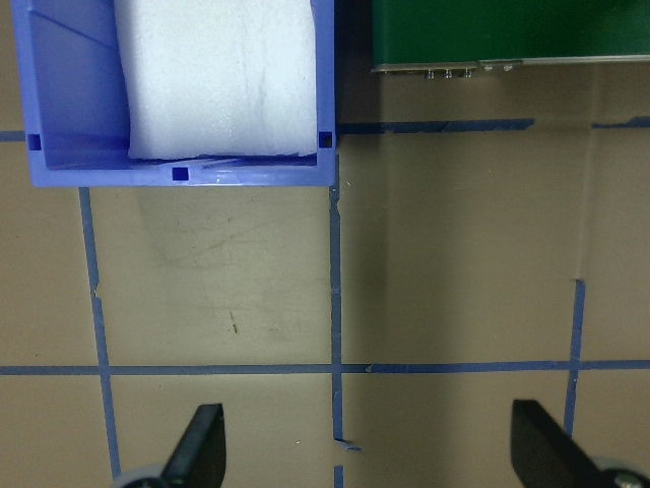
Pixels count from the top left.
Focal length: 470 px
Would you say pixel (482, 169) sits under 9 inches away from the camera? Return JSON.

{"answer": false}

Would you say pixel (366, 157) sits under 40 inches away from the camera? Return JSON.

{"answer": true}

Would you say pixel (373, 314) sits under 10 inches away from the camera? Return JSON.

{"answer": false}

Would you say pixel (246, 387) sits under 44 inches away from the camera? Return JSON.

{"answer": true}

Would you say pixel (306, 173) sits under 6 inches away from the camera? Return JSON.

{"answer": false}

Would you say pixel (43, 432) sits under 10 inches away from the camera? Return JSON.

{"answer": false}

